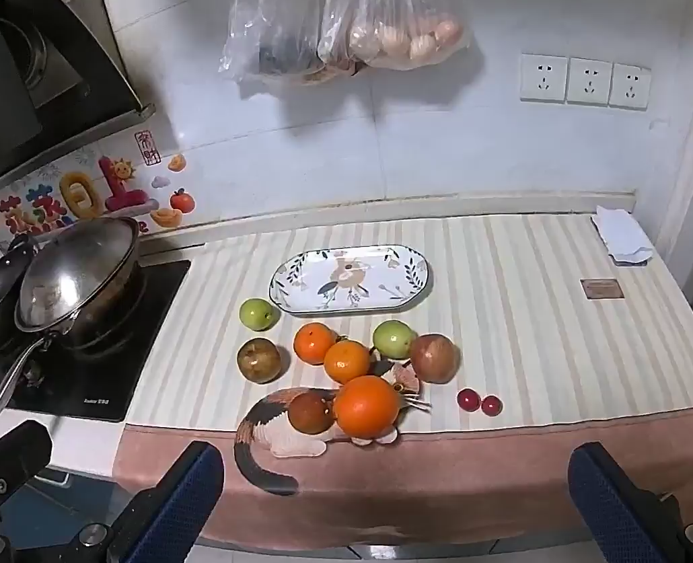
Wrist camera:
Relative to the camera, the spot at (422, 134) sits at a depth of 73.8 centimetres.
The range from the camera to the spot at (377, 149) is 77.1 centimetres.
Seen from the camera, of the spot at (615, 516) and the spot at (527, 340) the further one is the spot at (527, 340).
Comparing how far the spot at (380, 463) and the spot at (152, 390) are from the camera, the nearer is the spot at (380, 463).
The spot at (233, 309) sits 75.5 centimetres from the camera.
